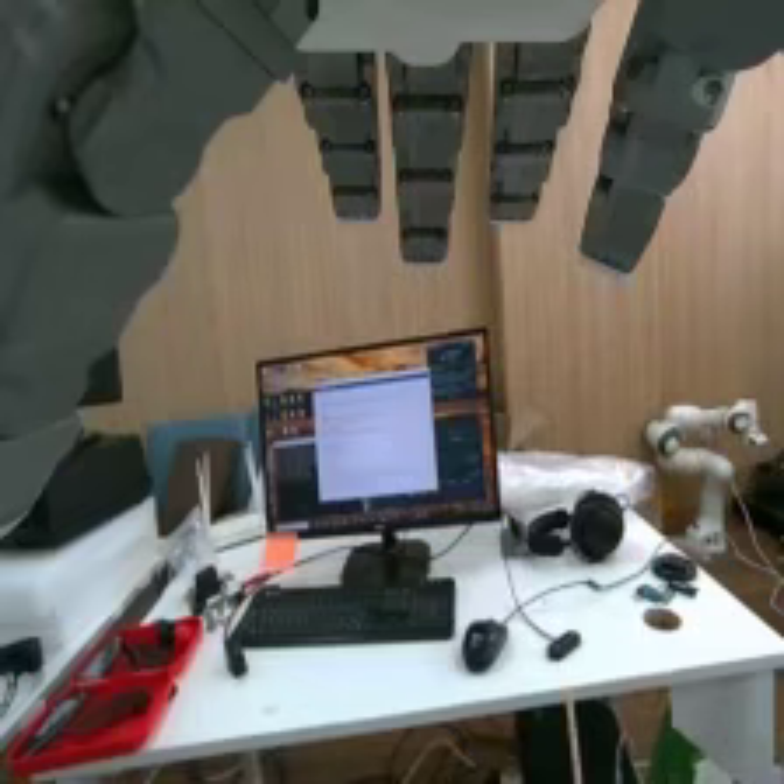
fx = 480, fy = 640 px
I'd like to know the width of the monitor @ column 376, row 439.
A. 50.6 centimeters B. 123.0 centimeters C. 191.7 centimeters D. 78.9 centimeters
A.
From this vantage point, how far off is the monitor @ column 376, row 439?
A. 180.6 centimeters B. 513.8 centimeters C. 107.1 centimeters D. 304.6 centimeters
C.
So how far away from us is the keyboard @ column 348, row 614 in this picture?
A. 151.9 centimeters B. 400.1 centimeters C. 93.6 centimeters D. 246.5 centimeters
C.
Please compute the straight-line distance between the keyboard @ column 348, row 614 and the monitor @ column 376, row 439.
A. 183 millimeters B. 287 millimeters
B.
